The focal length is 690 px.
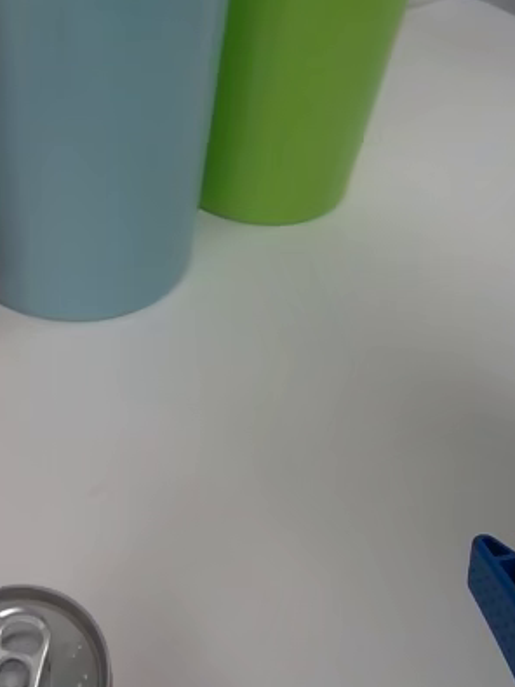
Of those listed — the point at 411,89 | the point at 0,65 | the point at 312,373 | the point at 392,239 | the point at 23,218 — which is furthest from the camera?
the point at 411,89

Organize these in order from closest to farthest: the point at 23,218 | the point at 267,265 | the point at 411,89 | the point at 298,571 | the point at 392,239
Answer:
1. the point at 298,571
2. the point at 23,218
3. the point at 267,265
4. the point at 392,239
5. the point at 411,89

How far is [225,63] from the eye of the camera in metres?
0.414

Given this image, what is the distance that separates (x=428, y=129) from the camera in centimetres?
63.4

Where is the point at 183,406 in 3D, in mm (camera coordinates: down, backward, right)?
(34, -371, -41)

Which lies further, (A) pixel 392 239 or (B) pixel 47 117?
(A) pixel 392 239

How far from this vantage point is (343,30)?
0.398m

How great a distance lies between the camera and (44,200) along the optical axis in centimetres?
33.9

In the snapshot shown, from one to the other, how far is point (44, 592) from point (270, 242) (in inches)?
13.14

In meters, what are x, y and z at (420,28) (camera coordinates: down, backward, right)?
(-0.351, -0.783, 0.181)

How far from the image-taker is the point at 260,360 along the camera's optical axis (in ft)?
1.326

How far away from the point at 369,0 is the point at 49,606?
1.172 feet

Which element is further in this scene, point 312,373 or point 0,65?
point 312,373

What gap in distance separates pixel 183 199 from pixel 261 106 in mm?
90

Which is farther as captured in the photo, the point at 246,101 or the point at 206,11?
the point at 246,101

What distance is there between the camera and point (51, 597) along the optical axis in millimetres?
189

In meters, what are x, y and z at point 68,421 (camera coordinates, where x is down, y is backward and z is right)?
(0.041, -0.353, -0.099)

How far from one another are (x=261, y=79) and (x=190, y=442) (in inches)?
8.72

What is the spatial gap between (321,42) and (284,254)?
0.137 metres

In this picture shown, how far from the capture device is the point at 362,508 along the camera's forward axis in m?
0.342

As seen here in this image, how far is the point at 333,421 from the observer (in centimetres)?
37.8

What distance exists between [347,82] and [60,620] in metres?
0.357

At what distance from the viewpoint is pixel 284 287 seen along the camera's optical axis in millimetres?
453
